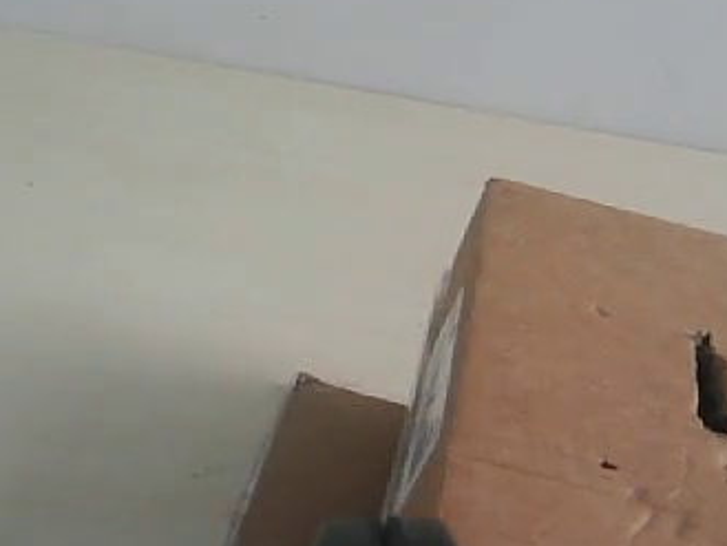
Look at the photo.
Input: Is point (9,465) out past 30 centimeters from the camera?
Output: yes
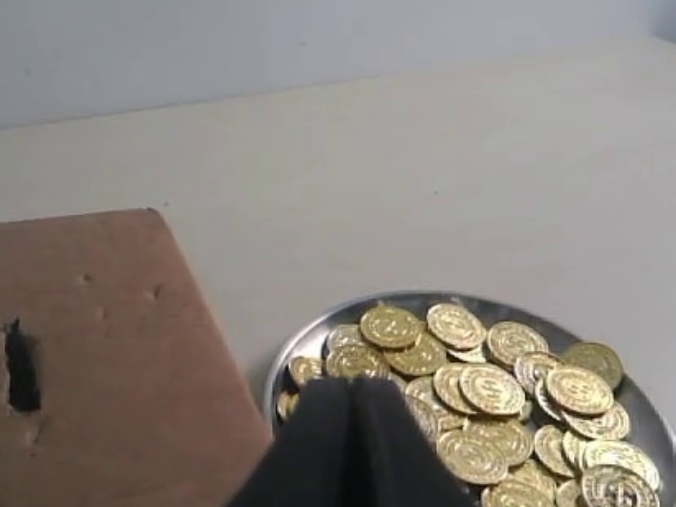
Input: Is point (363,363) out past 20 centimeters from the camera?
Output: yes
